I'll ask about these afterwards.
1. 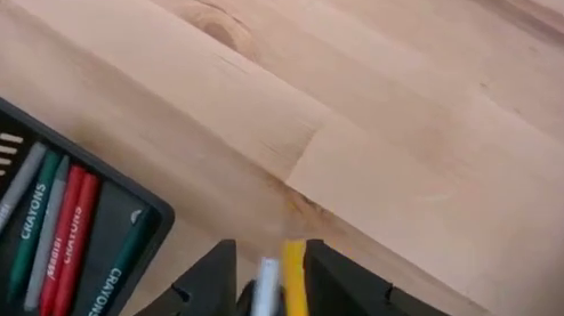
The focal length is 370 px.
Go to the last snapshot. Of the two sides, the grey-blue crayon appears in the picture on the left.
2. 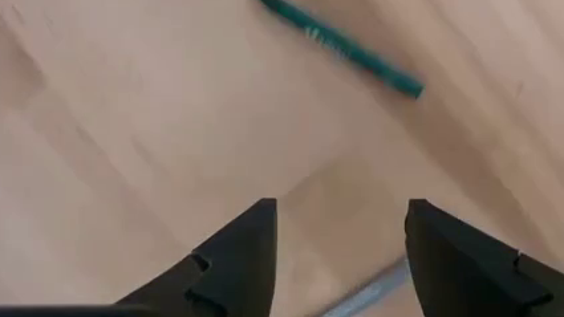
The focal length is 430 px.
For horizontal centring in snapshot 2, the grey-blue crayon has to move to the left.
